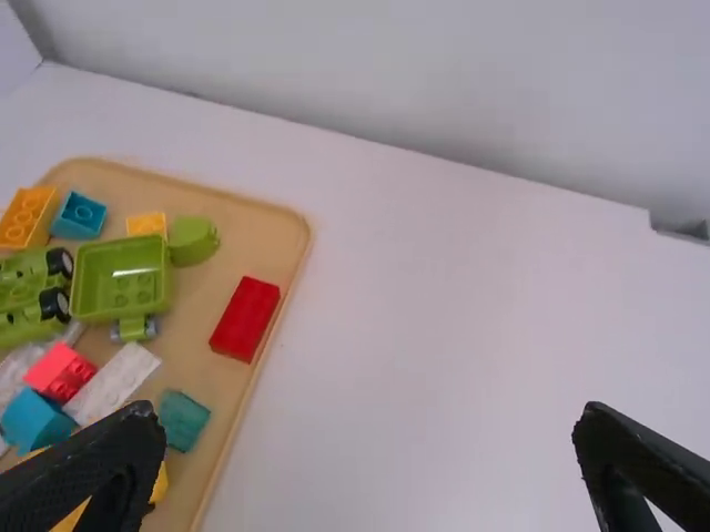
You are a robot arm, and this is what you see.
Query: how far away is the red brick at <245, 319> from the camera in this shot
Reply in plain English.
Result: 33.7 centimeters, roughly.
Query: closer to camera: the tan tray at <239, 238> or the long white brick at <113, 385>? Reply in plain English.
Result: Going with the long white brick.
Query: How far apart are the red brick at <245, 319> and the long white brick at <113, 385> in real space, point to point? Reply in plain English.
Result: Just about 10.3 centimeters.
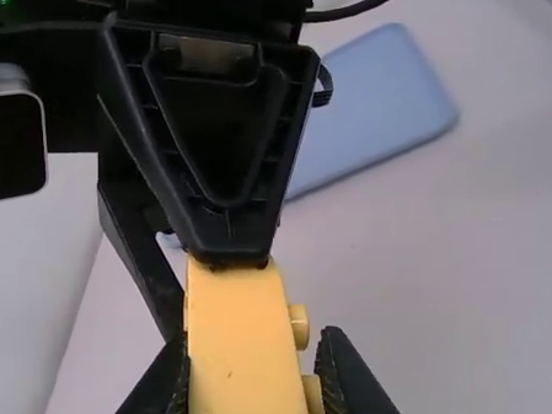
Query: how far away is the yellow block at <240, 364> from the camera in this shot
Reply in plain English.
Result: 8.2 centimeters, roughly.
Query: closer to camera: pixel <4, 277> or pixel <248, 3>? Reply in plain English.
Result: Going with pixel <248, 3>.
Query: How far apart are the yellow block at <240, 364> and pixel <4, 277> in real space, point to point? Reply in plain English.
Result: Just about 58.1 centimeters.
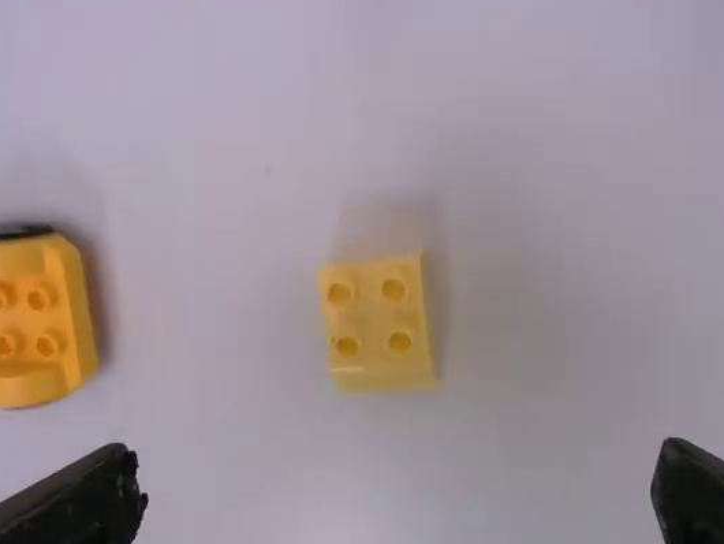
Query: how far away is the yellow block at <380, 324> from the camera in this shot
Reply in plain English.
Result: 15.9 centimeters, roughly.
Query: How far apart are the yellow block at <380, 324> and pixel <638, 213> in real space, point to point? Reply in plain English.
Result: Just about 8.6 centimeters.
